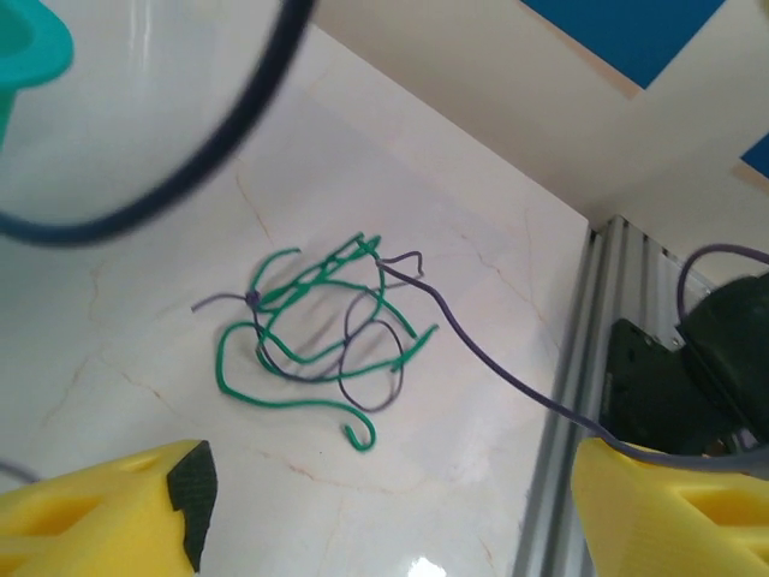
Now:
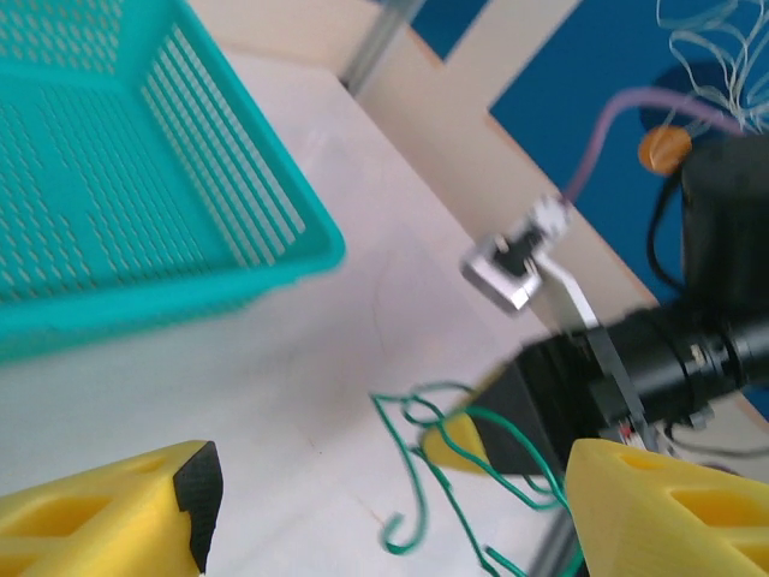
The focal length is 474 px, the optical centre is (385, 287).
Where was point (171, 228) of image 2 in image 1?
out of view
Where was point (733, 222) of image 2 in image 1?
moved
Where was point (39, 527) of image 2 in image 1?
on the gripper
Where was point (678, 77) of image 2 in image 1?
out of view
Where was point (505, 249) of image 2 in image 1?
moved
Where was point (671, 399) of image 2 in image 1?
moved
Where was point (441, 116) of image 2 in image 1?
out of view
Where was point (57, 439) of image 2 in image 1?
out of view
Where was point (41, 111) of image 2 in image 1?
out of view
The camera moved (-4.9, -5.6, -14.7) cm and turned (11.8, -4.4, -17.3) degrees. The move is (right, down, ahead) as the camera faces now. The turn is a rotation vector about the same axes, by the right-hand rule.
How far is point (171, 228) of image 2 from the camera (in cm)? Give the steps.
In image 1: out of view, so can't triangulate
Depth by eye ≈ 40.2 cm
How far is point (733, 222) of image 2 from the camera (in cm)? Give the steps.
In image 1: it moved, so can't triangulate
Depth by eye ≈ 18.8 cm
